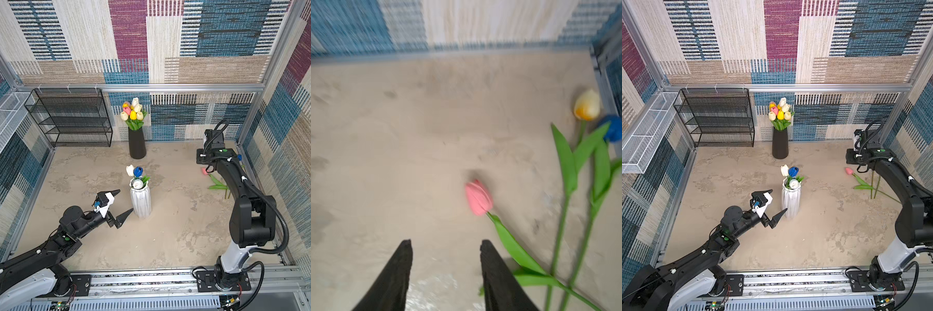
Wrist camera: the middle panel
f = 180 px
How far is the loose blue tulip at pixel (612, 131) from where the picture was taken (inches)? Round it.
10 inches or so.
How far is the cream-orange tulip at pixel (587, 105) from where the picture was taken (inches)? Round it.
11 inches or so.
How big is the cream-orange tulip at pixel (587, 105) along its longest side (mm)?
Best guess, 47 millimetres.
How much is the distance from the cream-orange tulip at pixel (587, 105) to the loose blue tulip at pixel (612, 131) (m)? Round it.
Straight line: 0.05 metres.
